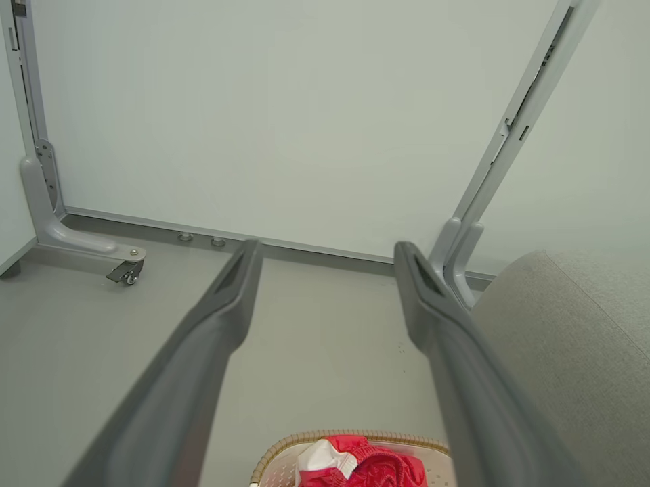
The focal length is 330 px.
- how much further is the surface at (168,271) than the surface at (187,28) from the cam
I need it in metres. Round it. Digits only.
= 0.21
- Which is closer to the camera if you compare the surface at (273,420) and the surface at (396,464)?
= surface at (396,464)
- Which is the closer of the two, the surface at (268,138) or the surface at (351,284)?
= surface at (268,138)
- Report the depth value at the surface at (485,366). I need it in metres. Round it. Digits only.
= 0.07
- Distance from the surface at (351,284) to the surface at (168,271)? I need it in metres. Round it. Digits only.
= 0.47
